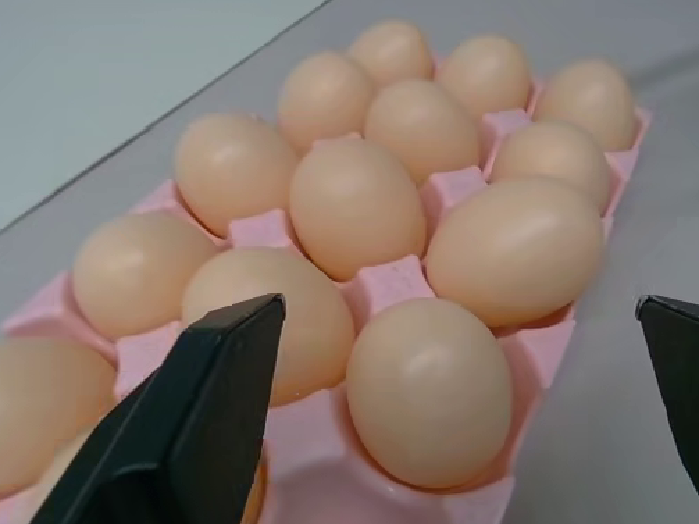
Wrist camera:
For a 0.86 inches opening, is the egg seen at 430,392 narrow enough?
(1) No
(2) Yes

1

